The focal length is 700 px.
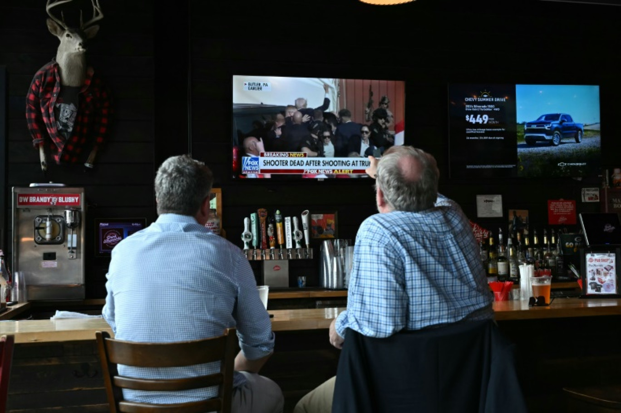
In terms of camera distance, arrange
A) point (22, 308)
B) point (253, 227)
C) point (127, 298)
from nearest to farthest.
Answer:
point (127, 298), point (22, 308), point (253, 227)

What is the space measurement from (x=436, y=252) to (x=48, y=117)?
11.7 feet

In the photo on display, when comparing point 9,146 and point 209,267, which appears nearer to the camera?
point 209,267

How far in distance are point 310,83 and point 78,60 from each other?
1.67 m

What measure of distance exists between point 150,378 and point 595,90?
4.89 metres

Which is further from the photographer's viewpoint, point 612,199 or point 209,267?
point 612,199

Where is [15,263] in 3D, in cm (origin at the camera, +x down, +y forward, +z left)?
(38, 464, 196)

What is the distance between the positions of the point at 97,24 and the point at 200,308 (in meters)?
3.59

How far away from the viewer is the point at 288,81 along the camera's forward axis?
5.26 m

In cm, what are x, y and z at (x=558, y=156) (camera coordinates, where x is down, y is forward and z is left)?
(-41, 567, -201)

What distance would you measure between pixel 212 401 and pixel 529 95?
4.46m

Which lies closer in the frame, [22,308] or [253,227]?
[22,308]

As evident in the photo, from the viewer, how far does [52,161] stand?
4.95 m

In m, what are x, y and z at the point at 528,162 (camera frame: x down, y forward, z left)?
(-0.36, 5.65, -1.76)

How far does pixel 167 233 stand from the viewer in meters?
2.12

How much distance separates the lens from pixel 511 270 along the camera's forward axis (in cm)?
511

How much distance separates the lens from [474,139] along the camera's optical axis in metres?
5.59

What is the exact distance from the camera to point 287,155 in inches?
207

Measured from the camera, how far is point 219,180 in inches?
207

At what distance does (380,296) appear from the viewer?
200 cm

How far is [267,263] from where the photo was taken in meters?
5.20

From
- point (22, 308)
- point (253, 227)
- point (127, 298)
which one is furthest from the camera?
point (253, 227)

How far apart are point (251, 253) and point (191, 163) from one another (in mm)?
2915
